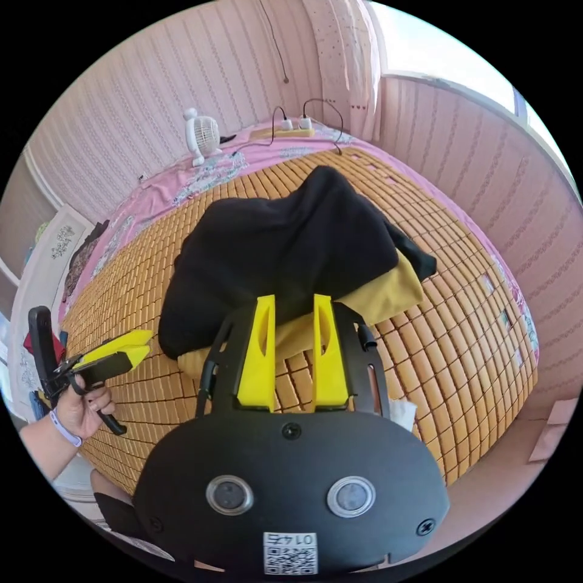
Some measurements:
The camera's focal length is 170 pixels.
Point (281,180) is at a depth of thirty-four centimetres.
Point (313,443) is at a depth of four centimetres.
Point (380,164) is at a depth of thirty-three centimetres.
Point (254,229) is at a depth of eighteen centimetres.
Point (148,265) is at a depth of thirty-one centimetres.
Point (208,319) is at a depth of seventeen centimetres.
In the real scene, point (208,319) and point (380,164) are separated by fifty-one centimetres, point to point.
